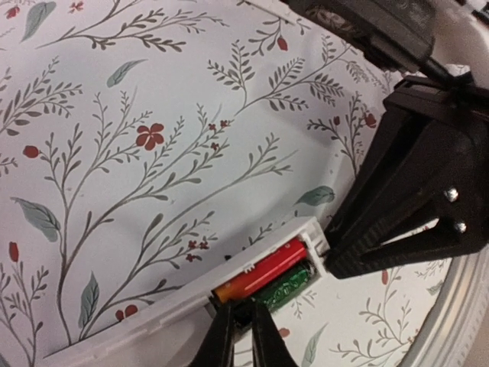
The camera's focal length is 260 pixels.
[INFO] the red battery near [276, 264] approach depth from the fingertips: 1.8 centimeters
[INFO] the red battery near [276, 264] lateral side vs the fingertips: right
